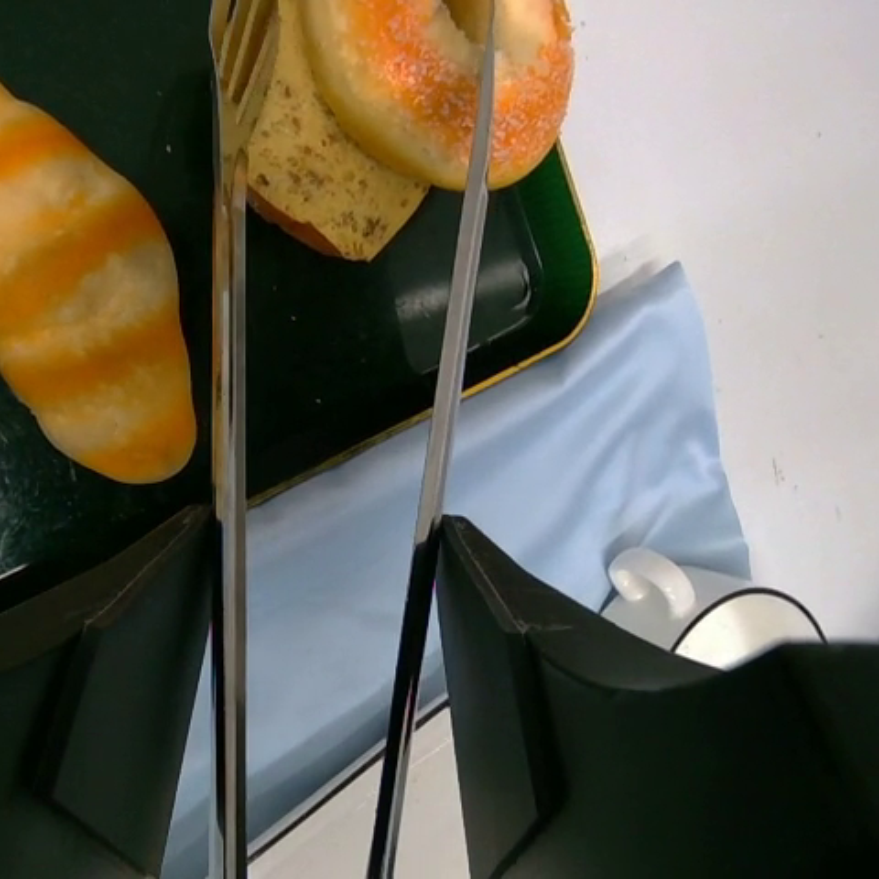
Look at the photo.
Would the croissant seen at (41, 248) be to the left of the fingers in this picture?
Yep
to line up with the bread seen at (379, 81), should the gripper go left or right?
Right
The croissant seen at (41, 248) is the destination. Which way should the black tray seen at (370, 348) be pushed: left or right?
Left
